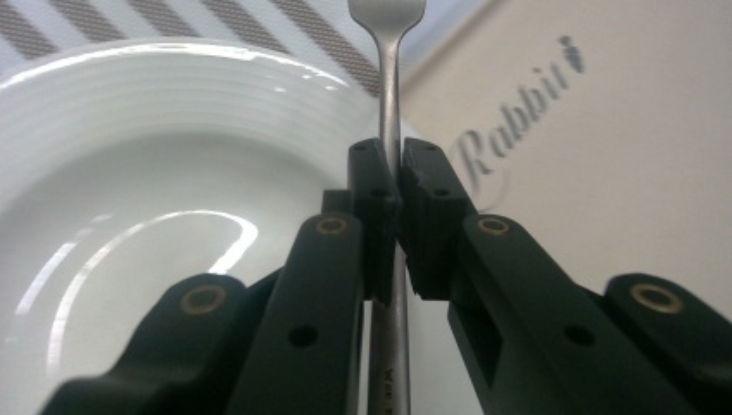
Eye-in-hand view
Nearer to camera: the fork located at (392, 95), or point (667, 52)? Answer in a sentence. For the fork located at (392, 95) versus point (667, 52), closer to the camera is the fork located at (392, 95).
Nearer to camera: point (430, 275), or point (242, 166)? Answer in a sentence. For point (430, 275) versus point (242, 166), closer to the camera is point (430, 275).
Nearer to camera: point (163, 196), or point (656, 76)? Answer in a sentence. For point (163, 196) versus point (656, 76), closer to the camera is point (163, 196).
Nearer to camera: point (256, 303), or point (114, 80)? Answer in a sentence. For point (256, 303) versus point (114, 80), closer to the camera is point (256, 303).
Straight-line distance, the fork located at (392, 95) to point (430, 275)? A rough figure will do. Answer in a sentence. The fork located at (392, 95) and point (430, 275) sit about 5 cm from each other.
